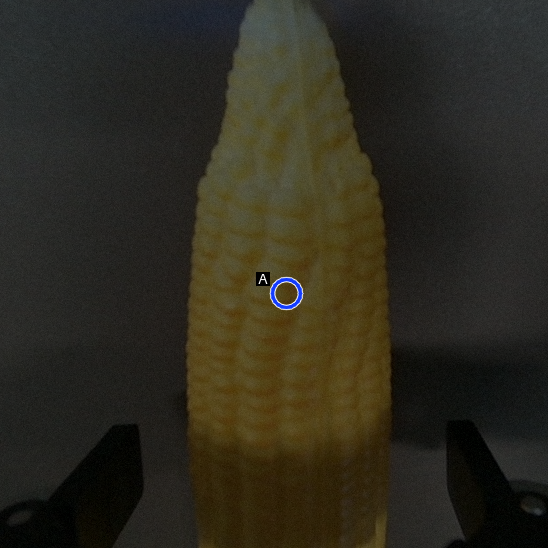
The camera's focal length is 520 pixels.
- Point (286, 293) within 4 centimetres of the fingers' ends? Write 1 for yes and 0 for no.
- 0
